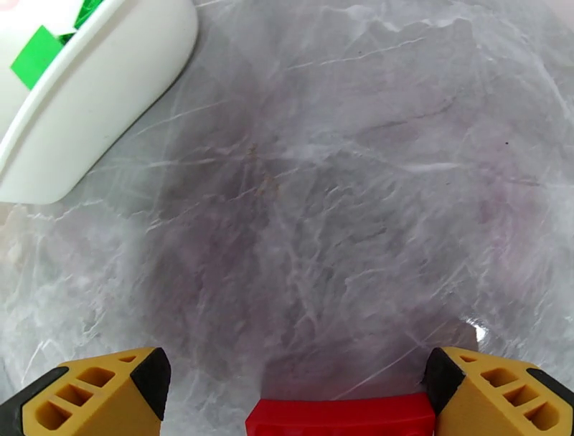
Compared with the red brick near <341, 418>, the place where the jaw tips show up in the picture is higher.
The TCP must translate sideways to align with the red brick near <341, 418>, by 1.3 centimeters to the right.
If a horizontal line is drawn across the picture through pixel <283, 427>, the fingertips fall above it.
